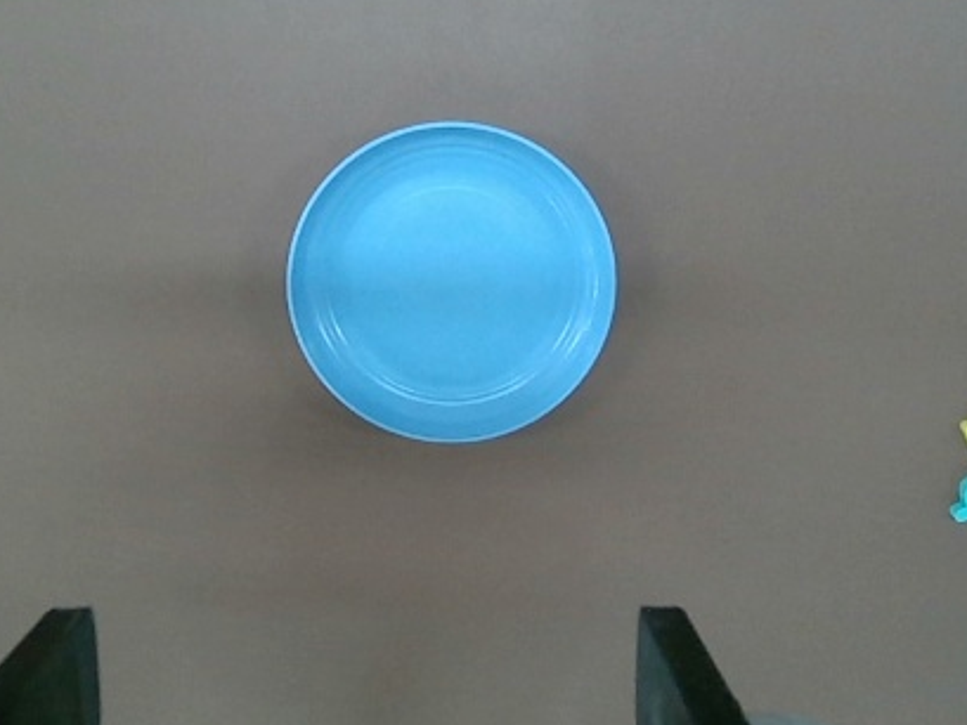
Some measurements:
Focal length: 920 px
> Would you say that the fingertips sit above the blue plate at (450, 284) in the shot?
No.
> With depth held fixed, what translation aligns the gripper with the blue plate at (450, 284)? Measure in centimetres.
The planar move that aligns the end effector with the blue plate is 2.3 centimetres to the right and 2.5 centimetres up.
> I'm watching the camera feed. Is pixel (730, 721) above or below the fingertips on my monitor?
In the image, pixel (730, 721) is below the fingertips.
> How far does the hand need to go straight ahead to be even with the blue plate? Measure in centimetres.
The approach depth from the fingertips to the blue plate is about 40.9 centimetres.
